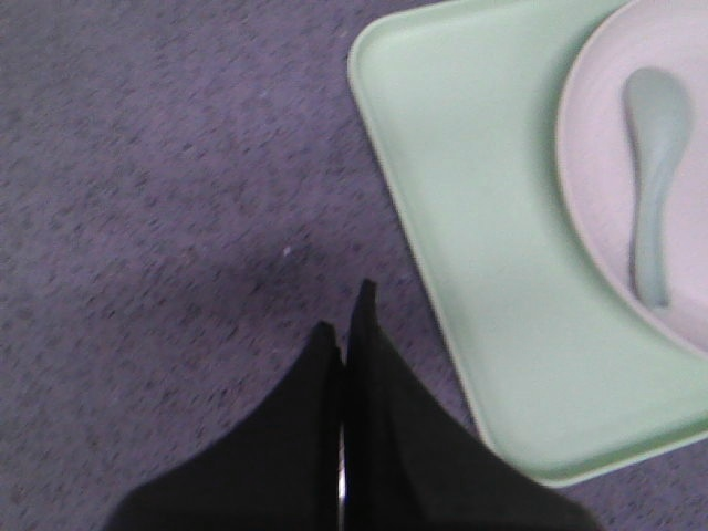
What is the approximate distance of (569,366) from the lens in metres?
0.283

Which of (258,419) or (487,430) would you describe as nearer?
(258,419)

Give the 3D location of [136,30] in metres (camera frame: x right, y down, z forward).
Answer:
(-0.123, -0.119, 0.308)

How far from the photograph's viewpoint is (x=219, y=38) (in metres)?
0.310

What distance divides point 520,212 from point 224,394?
0.182m

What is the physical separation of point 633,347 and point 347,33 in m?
0.233

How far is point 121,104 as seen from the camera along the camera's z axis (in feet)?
0.980

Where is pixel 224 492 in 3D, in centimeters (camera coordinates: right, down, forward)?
(-1.4, 2.7, 5.9)

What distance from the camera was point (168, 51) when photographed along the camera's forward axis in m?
0.307

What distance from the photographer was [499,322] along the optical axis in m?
0.285

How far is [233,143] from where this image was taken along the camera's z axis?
0.298 m

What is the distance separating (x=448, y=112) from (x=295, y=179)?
9.4 cm

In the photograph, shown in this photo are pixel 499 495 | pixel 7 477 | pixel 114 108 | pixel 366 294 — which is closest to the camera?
pixel 499 495

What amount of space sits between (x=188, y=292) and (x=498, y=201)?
172mm

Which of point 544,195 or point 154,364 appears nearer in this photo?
point 154,364

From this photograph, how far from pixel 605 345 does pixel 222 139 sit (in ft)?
0.761

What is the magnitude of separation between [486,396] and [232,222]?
0.160 metres

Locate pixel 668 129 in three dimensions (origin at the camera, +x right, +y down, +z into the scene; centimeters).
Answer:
(16.8, -5.9, 29.2)

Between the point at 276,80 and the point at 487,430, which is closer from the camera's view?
the point at 487,430

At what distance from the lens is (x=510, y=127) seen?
12.04 inches

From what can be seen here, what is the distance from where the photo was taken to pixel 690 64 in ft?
1.023

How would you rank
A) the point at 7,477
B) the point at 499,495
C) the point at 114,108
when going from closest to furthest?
the point at 499,495 → the point at 7,477 → the point at 114,108

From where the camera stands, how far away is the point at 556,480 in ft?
0.880
